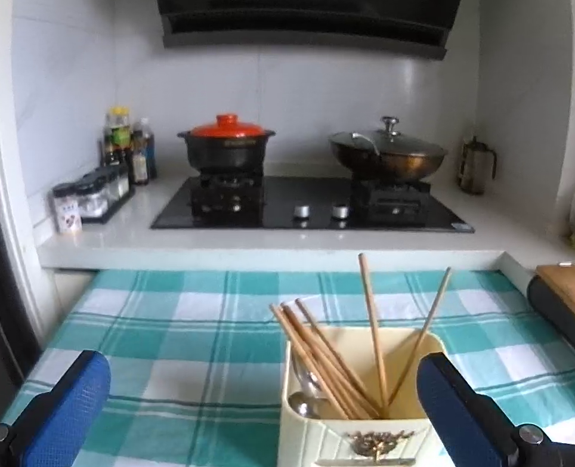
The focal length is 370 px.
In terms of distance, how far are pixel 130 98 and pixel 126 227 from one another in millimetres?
565

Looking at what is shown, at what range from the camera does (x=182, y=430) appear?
370mm

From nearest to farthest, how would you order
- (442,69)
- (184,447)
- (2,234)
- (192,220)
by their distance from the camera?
(184,447)
(2,234)
(192,220)
(442,69)

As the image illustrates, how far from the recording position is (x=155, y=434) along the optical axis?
360mm

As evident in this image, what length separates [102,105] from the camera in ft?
3.24

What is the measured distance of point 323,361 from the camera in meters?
0.35

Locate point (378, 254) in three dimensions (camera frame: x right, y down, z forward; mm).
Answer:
(179, 40, 709)

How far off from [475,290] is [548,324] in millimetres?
173

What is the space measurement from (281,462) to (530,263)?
25.78 inches

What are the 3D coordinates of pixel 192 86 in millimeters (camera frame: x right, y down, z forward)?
(-301, -479, 1101)

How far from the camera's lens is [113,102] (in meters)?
1.06

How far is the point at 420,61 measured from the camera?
1103mm

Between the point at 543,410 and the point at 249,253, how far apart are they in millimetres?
576

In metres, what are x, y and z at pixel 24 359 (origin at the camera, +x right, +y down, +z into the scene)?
(-0.650, 0.309, 0.704)

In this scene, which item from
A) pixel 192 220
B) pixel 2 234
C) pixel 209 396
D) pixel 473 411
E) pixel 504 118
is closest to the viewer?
pixel 473 411

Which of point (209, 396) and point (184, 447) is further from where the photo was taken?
point (209, 396)

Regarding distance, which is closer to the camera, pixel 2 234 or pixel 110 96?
pixel 2 234

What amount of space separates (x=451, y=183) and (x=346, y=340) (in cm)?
104.7

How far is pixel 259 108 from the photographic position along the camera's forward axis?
1145 millimetres

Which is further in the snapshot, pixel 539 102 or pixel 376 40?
pixel 376 40

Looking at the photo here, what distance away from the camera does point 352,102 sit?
1.15 metres

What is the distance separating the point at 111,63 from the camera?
1.02 m

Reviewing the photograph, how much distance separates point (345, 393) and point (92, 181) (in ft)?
2.40
